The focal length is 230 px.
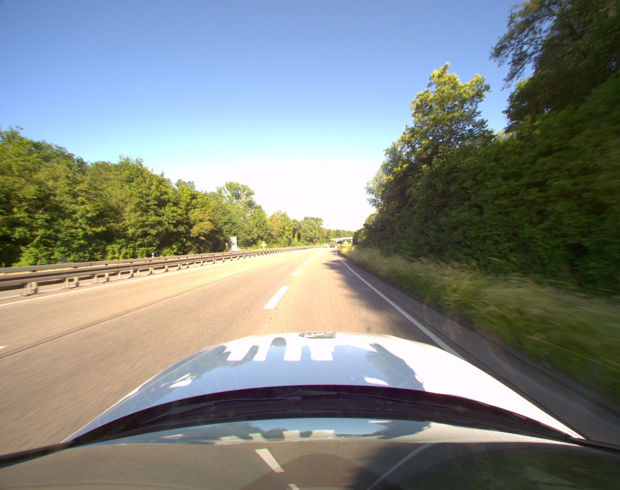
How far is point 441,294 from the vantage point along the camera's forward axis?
5.21 meters

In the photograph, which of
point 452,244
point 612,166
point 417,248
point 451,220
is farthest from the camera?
point 417,248

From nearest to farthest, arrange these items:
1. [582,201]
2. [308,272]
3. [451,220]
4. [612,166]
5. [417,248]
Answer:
[612,166]
[582,201]
[451,220]
[308,272]
[417,248]

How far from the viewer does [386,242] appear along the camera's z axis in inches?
980

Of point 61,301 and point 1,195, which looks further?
point 1,195

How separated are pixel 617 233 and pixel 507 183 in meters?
3.36

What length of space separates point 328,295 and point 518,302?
4722 millimetres

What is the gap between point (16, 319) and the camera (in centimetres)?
500

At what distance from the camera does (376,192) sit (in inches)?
1040

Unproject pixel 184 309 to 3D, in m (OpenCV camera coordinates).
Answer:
(-3.15, 1.58, 5.60)

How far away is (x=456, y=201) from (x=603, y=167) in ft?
19.8

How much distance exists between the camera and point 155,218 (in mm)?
33438

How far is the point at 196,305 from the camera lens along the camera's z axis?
6.11 meters

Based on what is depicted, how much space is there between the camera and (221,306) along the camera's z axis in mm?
5951

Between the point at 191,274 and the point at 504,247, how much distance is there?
557 inches

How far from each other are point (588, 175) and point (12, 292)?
22.0 m

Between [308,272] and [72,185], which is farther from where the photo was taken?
[72,185]

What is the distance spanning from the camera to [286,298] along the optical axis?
6.80 meters

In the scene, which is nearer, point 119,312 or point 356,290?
point 119,312

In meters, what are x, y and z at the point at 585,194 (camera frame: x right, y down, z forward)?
(6.57, -1.17, 5.61)

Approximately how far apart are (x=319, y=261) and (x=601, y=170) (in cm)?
1711

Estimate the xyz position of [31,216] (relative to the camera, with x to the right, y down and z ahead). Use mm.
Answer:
(-25790, -2465, 21158)

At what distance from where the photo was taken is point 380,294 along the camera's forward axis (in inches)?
280
